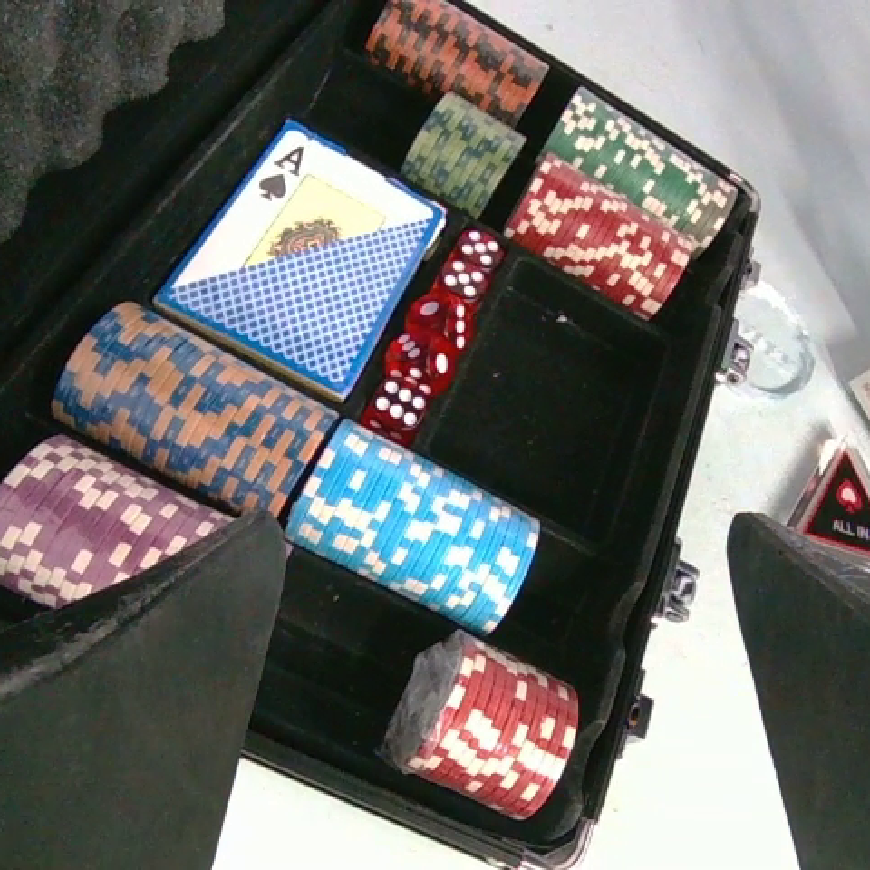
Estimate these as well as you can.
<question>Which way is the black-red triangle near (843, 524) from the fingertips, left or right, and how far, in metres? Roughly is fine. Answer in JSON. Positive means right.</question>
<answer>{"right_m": 0.15}</answer>
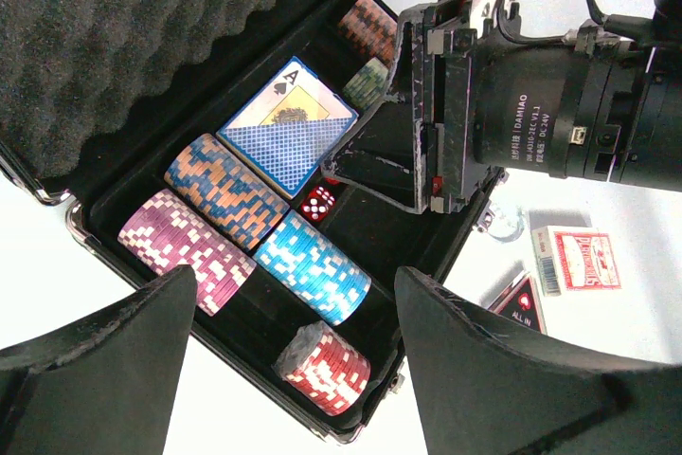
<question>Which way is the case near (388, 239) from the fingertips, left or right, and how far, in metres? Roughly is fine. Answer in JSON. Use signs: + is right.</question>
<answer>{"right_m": 0.07}</answer>
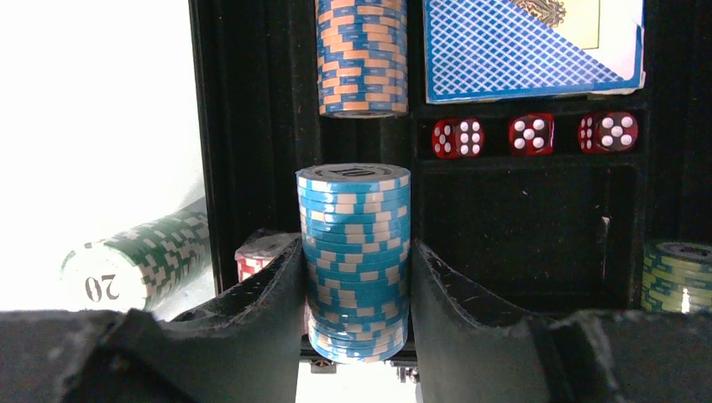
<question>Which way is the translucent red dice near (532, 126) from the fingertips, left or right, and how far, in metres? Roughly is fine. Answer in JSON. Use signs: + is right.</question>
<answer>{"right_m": 0.08}</answer>
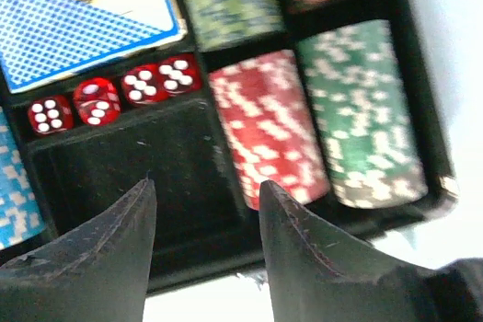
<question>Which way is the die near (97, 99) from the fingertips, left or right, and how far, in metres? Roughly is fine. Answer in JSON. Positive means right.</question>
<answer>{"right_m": -0.05}</answer>
